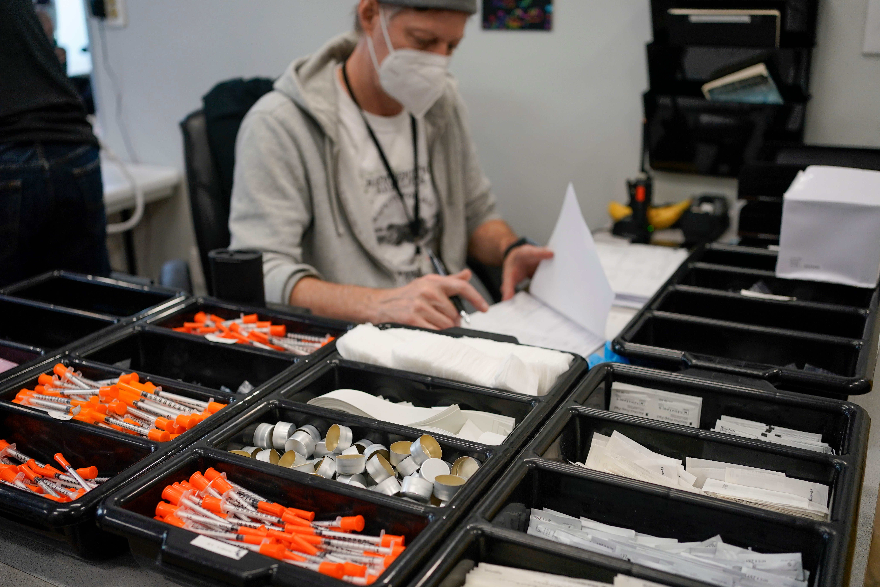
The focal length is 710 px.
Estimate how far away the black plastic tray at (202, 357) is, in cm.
109.9
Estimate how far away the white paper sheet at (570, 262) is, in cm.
135.6
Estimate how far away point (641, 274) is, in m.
1.646
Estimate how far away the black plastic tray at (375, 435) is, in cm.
84.2
